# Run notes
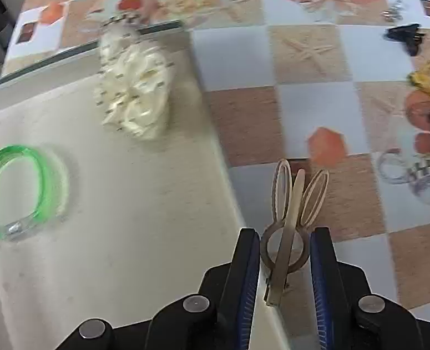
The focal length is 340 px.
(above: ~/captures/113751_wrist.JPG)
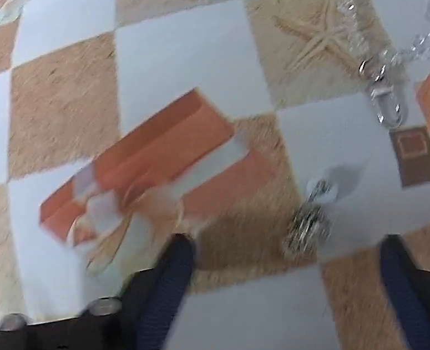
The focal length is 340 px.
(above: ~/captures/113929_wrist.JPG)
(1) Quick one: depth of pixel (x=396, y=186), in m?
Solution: 0.126 meters
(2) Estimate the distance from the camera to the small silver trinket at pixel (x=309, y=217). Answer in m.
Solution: 0.128 meters
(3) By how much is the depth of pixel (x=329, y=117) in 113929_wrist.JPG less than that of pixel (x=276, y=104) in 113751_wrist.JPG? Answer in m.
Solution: 0.125 meters
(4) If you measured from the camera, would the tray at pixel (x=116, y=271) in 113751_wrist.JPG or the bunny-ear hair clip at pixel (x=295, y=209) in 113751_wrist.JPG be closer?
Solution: the bunny-ear hair clip
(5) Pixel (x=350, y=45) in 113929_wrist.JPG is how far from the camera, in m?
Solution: 0.141 meters
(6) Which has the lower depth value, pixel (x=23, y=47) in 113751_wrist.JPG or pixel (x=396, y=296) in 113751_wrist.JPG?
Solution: pixel (x=396, y=296) in 113751_wrist.JPG
